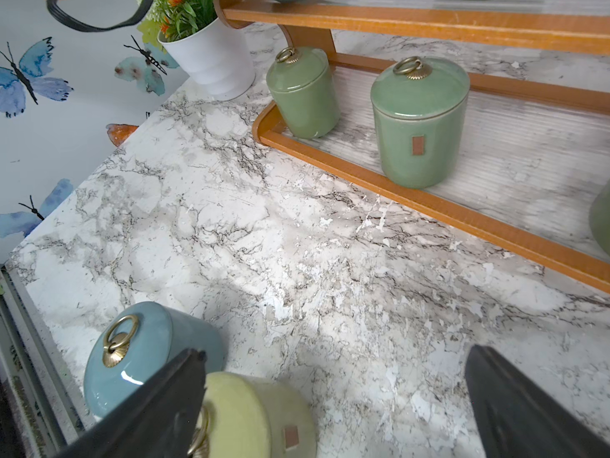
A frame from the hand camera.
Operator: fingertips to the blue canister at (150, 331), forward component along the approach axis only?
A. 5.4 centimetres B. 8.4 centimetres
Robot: B
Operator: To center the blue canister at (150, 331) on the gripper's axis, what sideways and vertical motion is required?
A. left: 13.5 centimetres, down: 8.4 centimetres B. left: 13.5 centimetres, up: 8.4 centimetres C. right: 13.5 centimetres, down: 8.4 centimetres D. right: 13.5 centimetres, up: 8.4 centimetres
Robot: A
